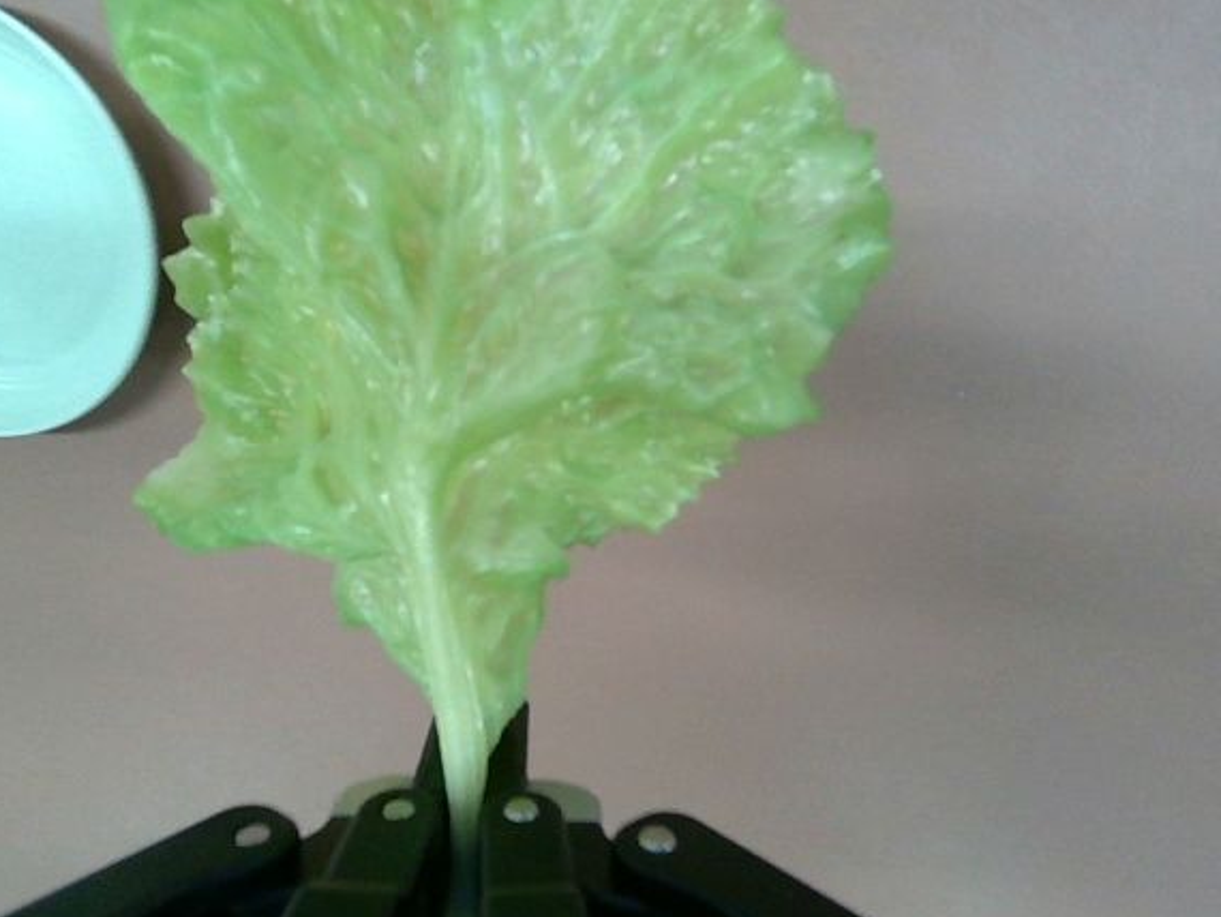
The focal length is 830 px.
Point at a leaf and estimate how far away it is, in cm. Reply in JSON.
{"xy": [495, 275], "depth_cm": 11.7}
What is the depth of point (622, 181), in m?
0.116
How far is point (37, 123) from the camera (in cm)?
36.7
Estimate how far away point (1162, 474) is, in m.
0.379
